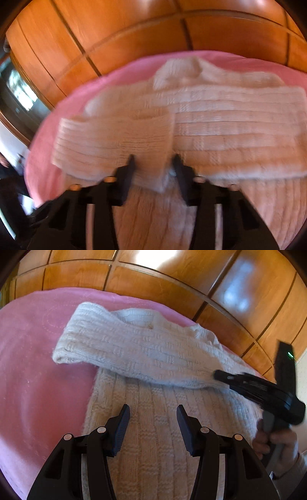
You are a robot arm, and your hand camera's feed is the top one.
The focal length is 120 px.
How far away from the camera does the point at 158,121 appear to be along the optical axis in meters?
0.15

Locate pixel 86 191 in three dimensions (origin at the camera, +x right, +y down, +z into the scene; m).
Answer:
(-0.049, 0.045, 0.069)

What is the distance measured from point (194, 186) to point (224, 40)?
14.96 inches

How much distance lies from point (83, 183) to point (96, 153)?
0.06m

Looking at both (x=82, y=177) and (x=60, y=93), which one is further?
(x=60, y=93)

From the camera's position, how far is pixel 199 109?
13.6 centimetres

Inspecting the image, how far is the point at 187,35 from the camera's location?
10.17 inches

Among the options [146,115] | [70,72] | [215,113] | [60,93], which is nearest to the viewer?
[215,113]

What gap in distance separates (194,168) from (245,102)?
0.11 metres

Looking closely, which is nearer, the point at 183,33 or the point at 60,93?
the point at 183,33

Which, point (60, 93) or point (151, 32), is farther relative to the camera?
point (60, 93)

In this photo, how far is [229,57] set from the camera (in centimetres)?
23.5

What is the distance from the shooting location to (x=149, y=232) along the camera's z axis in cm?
8.9

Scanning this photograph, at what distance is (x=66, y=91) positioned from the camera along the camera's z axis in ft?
1.96

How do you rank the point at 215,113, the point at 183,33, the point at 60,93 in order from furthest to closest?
1. the point at 60,93
2. the point at 183,33
3. the point at 215,113

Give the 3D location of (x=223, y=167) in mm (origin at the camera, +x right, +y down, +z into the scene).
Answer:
(66, 35, 95)

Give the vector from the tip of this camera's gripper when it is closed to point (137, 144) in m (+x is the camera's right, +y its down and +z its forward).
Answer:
(-0.021, -0.019, 0.011)

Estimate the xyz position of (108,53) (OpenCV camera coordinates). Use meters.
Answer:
(-0.172, -0.294, 0.367)

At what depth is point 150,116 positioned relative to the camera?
158 millimetres

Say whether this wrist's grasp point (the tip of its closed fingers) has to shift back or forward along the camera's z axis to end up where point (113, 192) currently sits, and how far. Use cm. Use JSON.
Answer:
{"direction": "back", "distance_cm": 5.8}

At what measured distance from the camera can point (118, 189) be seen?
0.07 metres

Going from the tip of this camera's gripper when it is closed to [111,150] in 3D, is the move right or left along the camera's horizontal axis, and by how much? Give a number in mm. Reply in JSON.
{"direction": "left", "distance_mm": 58}

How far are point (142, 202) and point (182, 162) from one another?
62mm

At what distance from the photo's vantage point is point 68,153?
183mm

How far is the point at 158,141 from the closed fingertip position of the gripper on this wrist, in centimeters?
2.4

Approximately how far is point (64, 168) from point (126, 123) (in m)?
0.15

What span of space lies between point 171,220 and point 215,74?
0.22 meters
